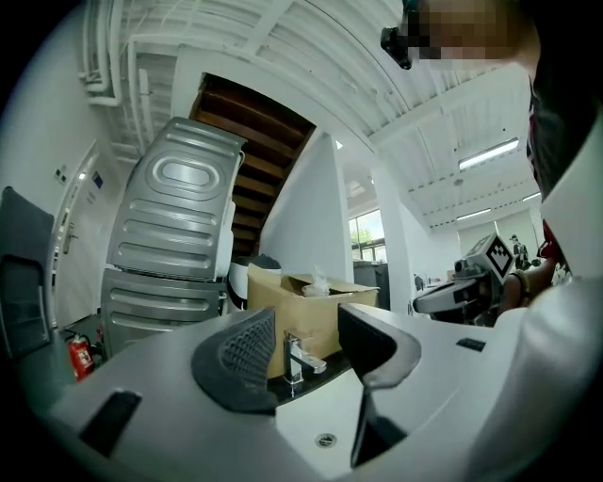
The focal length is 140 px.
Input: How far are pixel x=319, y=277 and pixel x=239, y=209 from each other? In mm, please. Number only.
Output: 1728
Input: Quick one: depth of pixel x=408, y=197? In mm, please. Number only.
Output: 2870
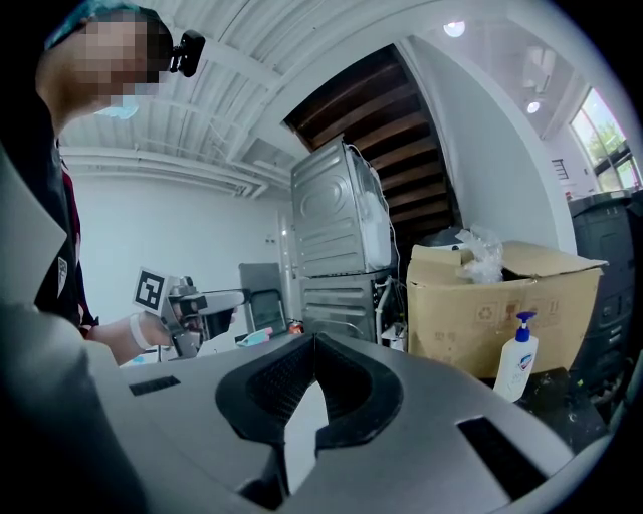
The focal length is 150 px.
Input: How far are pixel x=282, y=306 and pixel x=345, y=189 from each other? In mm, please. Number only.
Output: 2049
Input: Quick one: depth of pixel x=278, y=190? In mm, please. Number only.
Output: 2742
